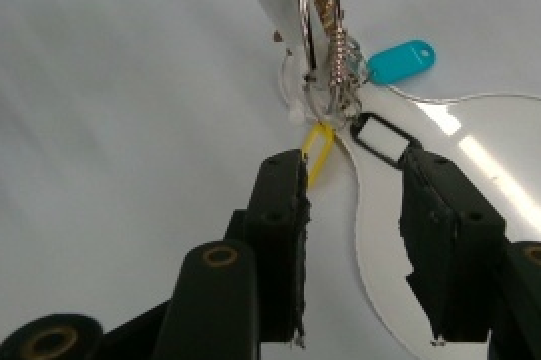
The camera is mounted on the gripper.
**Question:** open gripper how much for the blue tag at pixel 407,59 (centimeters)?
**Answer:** The span of the blue tag at pixel 407,59 from edge to edge is 2.0 cm.

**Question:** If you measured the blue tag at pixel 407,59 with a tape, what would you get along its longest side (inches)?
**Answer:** The actual length of the blue tag at pixel 407,59 is close to 1.6 in.

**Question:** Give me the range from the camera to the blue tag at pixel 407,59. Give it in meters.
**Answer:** The estimated depth of the blue tag at pixel 407,59 from the camera is 0.271 m.

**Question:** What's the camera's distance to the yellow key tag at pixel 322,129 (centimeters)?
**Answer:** The distance from the camera to the yellow key tag at pixel 322,129 is 28.2 cm.

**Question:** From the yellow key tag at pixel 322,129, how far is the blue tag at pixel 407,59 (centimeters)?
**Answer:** A string stretched from the yellow key tag at pixel 322,129 to the blue tag at pixel 407,59 would measure 6.8 cm.

